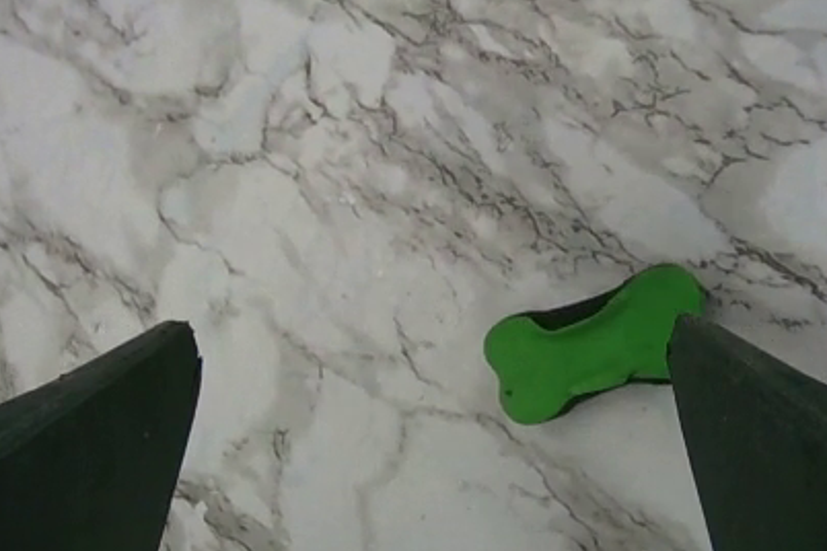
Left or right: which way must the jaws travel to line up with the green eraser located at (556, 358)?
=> right
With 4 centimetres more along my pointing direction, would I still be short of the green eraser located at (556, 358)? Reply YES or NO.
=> YES
